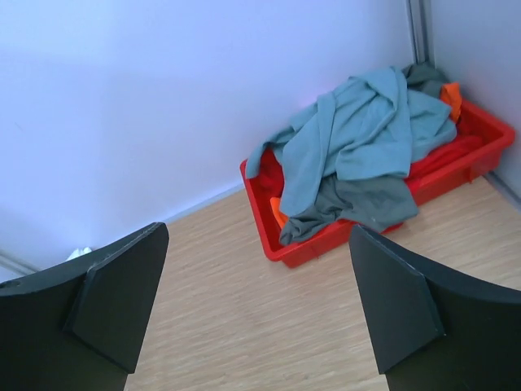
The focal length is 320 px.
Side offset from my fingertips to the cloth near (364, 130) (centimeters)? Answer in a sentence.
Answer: It comes to 17.6 cm right.
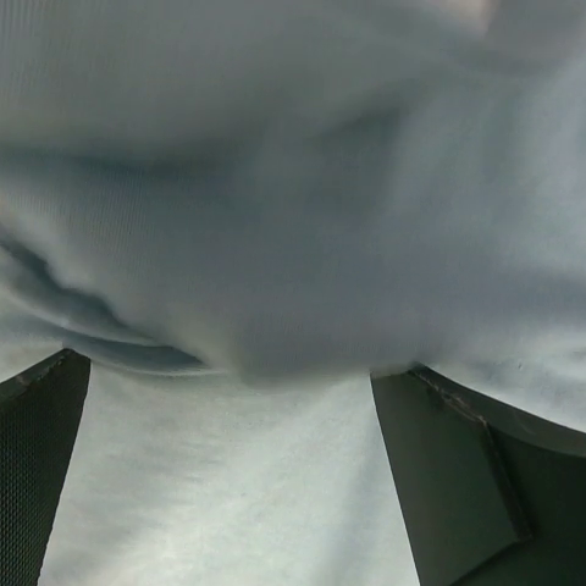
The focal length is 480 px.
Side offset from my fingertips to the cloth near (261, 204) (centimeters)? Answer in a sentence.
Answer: It comes to 0.8 cm right.
